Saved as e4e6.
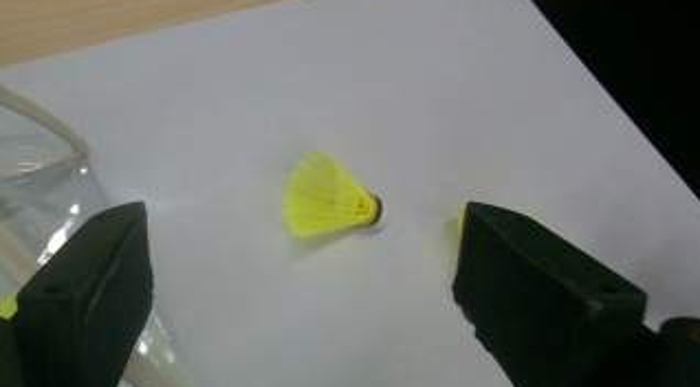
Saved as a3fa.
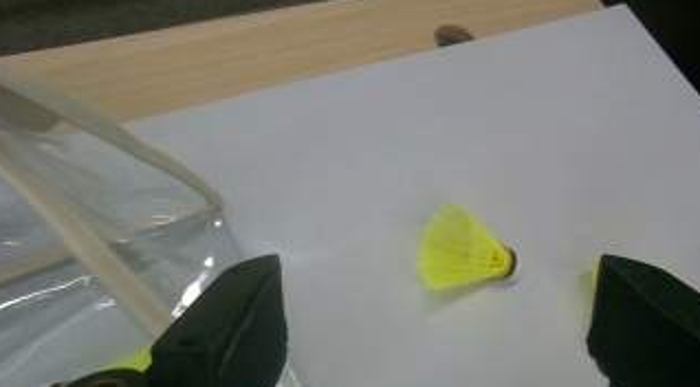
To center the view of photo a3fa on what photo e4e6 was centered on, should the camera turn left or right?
right
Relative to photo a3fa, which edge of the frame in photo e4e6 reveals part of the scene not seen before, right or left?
right
